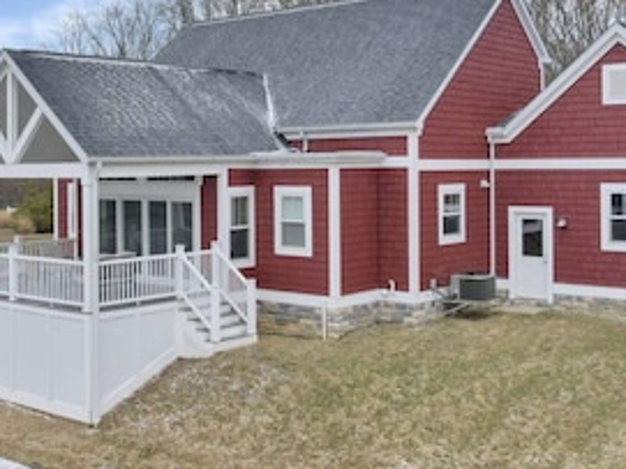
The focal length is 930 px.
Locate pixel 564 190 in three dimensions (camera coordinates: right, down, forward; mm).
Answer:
(5133, -938, 19568)

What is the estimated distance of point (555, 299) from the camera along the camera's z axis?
64.9ft

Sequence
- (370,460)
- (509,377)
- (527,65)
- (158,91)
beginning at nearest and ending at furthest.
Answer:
1. (370,460)
2. (509,377)
3. (158,91)
4. (527,65)

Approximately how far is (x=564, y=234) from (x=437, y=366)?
529 centimetres

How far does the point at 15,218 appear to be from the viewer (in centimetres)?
4027

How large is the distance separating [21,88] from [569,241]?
11322 millimetres

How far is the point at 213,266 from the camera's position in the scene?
1706 centimetres

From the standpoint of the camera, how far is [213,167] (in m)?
17.5

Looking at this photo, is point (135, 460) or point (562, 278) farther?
point (562, 278)

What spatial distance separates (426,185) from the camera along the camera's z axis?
750 inches

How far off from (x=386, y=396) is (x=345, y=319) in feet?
12.2

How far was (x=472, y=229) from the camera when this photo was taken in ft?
66.9

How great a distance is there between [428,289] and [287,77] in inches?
239

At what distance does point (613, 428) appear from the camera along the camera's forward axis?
1326 cm

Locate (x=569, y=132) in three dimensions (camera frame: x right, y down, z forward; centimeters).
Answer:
(519, -210, 1932)

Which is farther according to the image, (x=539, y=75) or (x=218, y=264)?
(x=539, y=75)

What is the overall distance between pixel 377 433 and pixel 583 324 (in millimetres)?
6492

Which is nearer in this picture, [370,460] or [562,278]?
[370,460]

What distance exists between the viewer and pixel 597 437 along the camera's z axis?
1300 centimetres

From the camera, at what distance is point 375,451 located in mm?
13021

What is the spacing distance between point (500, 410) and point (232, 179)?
279 inches

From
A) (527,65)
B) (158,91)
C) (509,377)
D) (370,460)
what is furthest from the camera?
(527,65)

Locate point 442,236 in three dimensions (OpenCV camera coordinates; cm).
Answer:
(266, 2, 1967)
